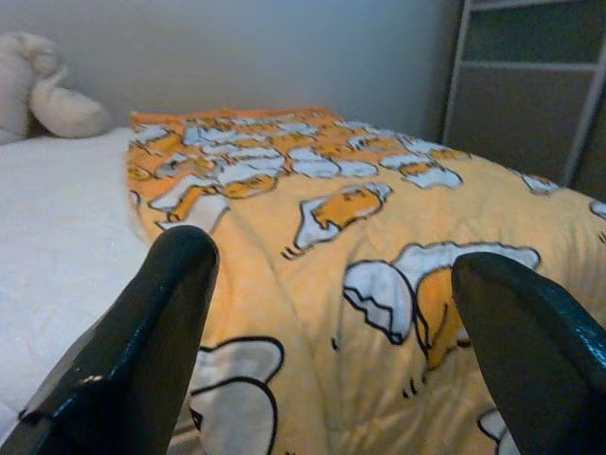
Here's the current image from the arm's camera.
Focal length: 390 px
real distance the blanket at (361,208) to the spot at (224,358): 35 centimeters
real distance the spot at (158,274) to the spot at (316,282): 41 centimeters
real distance the spot at (416,237) to the spot at (472,278): 50 centimeters
real distance the spot at (502,233) to the spot at (519,311): 59 centimeters
closer one (the blanket at (361,208), the spot at (519,311)): The spot at (519,311)
the spot at (224,358) camera range: 40 centimeters
